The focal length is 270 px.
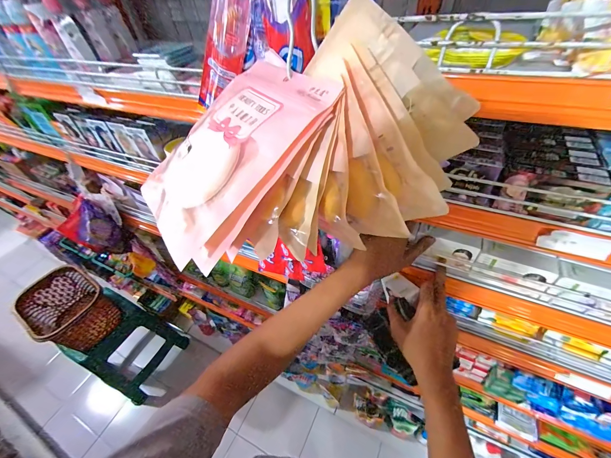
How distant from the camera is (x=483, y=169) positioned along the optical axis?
0.309 metres

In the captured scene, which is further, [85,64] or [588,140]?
[85,64]

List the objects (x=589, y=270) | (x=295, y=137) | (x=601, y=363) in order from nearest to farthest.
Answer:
(x=295, y=137) → (x=589, y=270) → (x=601, y=363)

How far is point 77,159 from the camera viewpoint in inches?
29.27

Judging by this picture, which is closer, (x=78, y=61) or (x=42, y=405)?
(x=78, y=61)

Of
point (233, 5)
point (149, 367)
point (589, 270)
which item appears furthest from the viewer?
point (149, 367)

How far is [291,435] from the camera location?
119.2cm

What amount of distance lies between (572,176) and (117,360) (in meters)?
1.972

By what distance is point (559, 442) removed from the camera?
2.130 feet

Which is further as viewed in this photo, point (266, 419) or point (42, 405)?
point (42, 405)

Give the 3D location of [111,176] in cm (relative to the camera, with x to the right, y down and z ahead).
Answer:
(-64.6, -17.6, 88.5)

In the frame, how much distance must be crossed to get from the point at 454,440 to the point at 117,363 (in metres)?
1.772

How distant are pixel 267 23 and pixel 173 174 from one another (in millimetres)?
157

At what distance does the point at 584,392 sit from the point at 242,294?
35.97 inches

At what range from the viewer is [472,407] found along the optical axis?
2.360ft

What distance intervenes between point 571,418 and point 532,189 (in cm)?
51.6

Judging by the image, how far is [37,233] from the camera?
199.9cm

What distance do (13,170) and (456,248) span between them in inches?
80.08

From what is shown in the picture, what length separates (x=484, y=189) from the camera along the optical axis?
323mm

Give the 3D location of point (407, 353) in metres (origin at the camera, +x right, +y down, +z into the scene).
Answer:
(0.147, 0.178, 0.382)

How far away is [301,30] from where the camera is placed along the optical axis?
23.0cm

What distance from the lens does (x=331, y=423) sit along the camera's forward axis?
1.197 m

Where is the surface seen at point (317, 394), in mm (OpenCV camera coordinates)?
(54, 755, 1213)
